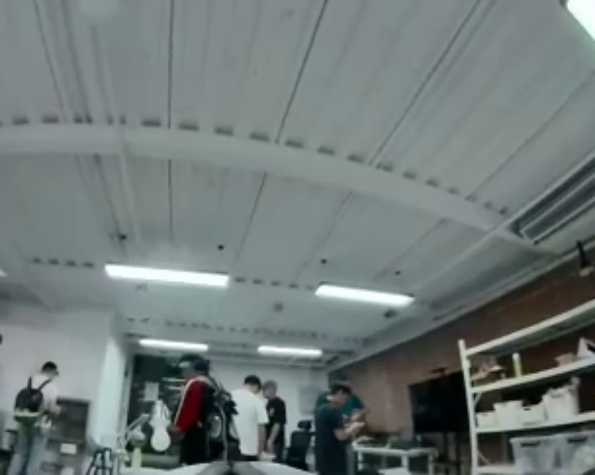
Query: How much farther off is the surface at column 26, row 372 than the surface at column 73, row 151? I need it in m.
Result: 1.08
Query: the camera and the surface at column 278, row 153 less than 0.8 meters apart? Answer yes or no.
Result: No.
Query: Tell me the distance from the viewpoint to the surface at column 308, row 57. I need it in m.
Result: 1.67
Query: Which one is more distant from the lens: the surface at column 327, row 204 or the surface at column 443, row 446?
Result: surface at column 443, row 446
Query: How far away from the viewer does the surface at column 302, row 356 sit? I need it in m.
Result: 5.29
